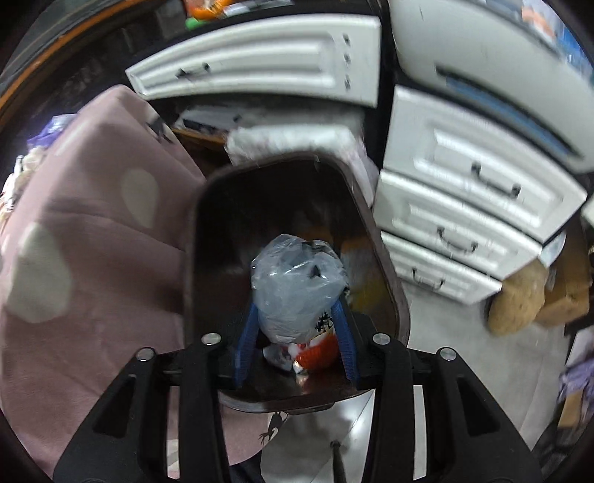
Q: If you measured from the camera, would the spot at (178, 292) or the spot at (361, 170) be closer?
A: spot at (178, 292)
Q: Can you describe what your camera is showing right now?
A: My gripper is holding a crumpled see-through plastic bag over a dark bin, with a spotted cloth on the left and a set of drawers on the right.
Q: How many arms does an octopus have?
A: An octopus has eight arms.
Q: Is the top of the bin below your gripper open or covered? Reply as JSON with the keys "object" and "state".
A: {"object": "bin", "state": "open"}
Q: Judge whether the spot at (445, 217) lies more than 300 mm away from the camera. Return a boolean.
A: True
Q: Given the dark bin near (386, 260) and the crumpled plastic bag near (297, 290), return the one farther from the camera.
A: dark bin
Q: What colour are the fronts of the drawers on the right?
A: White
